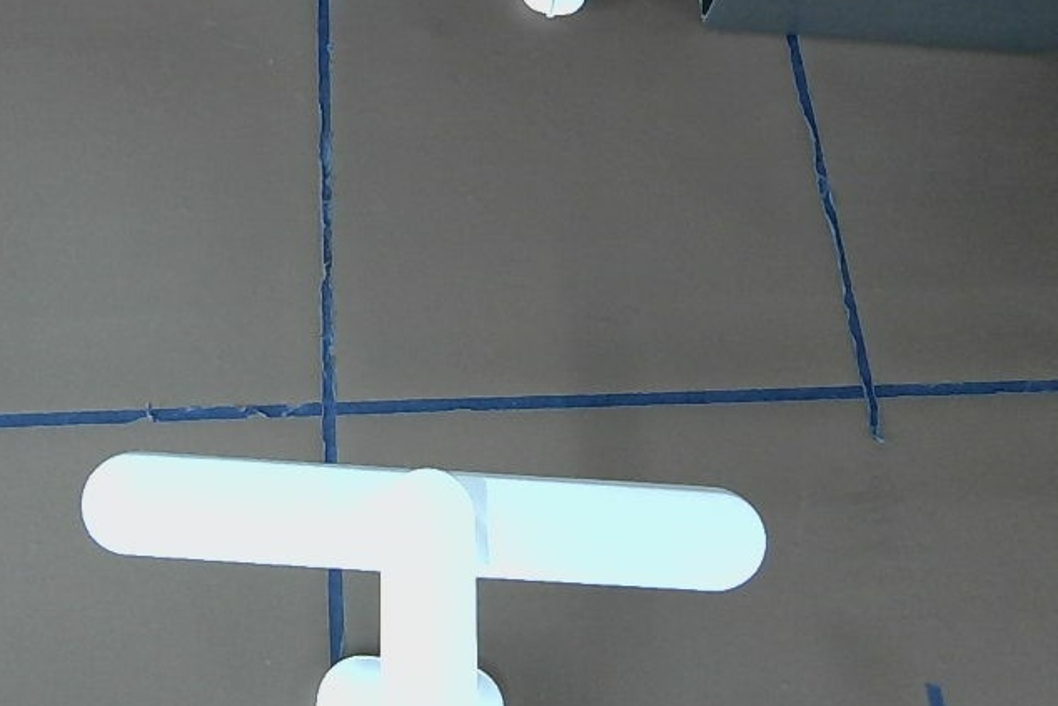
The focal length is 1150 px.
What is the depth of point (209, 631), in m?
0.773
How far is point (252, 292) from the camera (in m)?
0.871
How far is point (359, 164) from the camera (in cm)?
91.9
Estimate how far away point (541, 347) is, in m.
0.864
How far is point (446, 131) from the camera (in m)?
0.935
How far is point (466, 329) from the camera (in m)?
0.866
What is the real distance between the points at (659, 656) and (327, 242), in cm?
38.1
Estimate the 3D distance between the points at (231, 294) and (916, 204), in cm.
55.2
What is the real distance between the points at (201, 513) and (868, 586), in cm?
54.1
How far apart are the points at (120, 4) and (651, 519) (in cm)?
69.2
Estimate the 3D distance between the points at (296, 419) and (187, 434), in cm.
7.8
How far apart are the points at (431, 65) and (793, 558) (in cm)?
47.4
